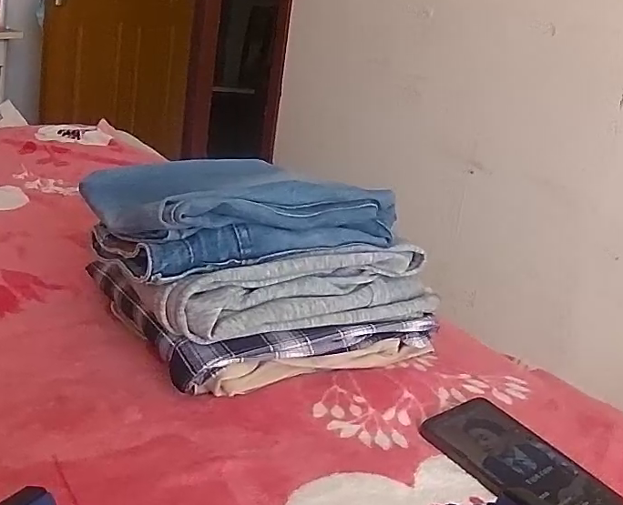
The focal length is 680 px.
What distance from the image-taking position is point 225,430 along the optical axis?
47.6 cm

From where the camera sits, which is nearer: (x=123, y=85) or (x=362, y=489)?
(x=362, y=489)

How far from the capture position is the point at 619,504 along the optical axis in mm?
435

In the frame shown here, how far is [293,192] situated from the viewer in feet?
1.793

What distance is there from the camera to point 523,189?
146.2 cm

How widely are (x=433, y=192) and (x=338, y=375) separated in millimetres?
1196

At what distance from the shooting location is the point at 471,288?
63.62 inches

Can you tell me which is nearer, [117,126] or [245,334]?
[245,334]

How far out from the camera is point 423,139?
171.5cm

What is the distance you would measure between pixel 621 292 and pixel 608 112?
1.181 ft

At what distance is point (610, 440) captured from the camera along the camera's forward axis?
1.652 ft

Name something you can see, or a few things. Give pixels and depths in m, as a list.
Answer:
- phone (520, 465): 0.467 m

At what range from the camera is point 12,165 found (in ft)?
3.651

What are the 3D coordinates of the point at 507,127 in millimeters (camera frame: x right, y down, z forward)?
(442, -288, 1485)

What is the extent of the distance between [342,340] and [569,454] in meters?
0.206

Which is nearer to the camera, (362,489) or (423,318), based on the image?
(362,489)

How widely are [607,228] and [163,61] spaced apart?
1.987 metres

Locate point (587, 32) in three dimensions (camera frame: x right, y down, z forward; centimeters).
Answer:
(56.5, -46.5, 127.7)
